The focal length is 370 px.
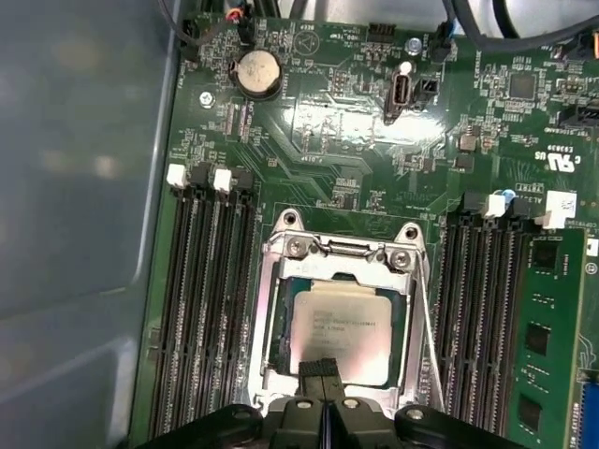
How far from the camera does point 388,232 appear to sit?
17.0cm

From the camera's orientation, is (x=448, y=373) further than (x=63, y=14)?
Yes

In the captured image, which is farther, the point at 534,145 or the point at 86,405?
the point at 534,145

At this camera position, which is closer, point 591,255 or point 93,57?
point 93,57

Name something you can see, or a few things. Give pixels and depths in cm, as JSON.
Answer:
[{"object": "lowered cpu cover", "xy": [271, 319], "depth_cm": 16.6}]

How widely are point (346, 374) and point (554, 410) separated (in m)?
0.08

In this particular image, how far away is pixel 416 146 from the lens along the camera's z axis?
0.17 meters

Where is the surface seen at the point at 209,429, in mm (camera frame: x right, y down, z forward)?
(-22, 50, 91)

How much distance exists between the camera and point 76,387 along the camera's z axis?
0.14 meters

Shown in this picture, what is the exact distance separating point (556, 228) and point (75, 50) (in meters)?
0.18

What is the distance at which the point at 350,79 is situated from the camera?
175 millimetres

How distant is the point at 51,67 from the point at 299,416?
119 millimetres

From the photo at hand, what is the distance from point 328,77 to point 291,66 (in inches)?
0.72

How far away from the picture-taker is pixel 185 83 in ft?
0.58

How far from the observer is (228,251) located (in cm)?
17.2

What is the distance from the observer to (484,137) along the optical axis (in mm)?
170

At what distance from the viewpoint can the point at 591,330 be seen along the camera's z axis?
0.539ft

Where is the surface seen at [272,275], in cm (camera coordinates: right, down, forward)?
(-1.1, 2.1, 16.9)
